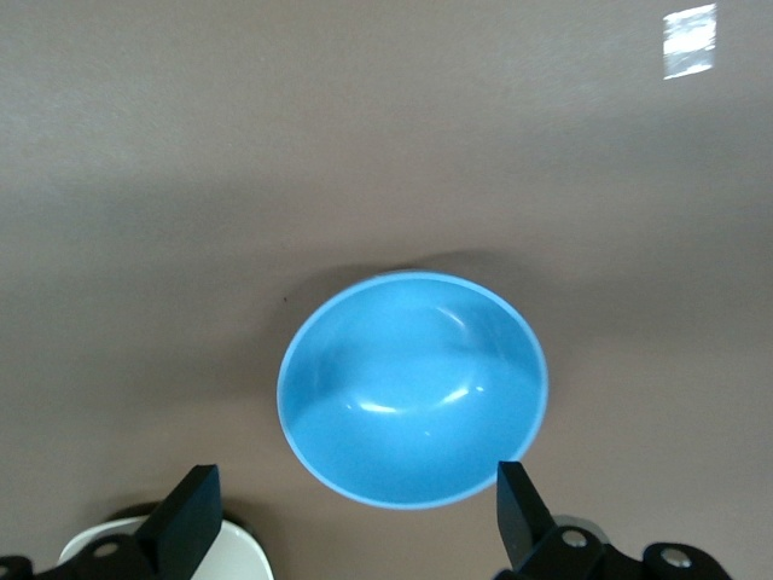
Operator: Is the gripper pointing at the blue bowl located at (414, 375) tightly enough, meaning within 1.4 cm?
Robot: no
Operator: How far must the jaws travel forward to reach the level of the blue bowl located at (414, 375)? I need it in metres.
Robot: 0.12 m
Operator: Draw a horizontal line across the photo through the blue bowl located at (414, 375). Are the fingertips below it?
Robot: yes
